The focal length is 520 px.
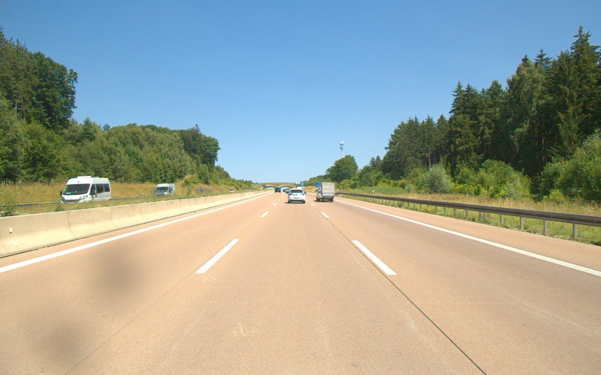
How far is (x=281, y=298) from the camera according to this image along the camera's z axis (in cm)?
722

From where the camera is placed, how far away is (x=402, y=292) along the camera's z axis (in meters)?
7.63

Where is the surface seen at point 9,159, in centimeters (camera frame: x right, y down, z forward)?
(-3554, -321, 6385)

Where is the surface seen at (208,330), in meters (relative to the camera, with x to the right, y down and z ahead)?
(-0.97, 1.45, 5.52)

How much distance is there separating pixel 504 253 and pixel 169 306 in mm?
8586

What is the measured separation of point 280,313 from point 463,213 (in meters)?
24.2

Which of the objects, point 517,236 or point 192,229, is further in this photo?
point 192,229

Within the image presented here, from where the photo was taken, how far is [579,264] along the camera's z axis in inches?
412

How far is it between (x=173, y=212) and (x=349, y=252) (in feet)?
55.4

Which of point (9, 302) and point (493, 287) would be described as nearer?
point (9, 302)

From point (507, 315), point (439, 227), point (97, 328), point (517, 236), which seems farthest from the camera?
point (439, 227)

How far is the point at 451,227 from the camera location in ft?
66.2

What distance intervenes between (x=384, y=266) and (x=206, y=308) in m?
4.57

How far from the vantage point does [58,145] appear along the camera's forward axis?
77.9 metres

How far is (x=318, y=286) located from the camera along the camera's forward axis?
26.5ft

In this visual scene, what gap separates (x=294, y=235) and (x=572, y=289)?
32.7 ft

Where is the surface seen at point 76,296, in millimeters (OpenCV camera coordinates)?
(-3110, 1442, 7273)

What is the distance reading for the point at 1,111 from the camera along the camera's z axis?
63531 millimetres

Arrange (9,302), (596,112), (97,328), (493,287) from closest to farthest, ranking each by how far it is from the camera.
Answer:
(97,328) → (9,302) → (493,287) → (596,112)

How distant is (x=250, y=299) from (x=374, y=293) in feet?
6.09

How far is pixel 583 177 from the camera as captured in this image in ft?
132

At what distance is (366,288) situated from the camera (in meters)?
7.86

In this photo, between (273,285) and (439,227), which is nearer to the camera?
(273,285)
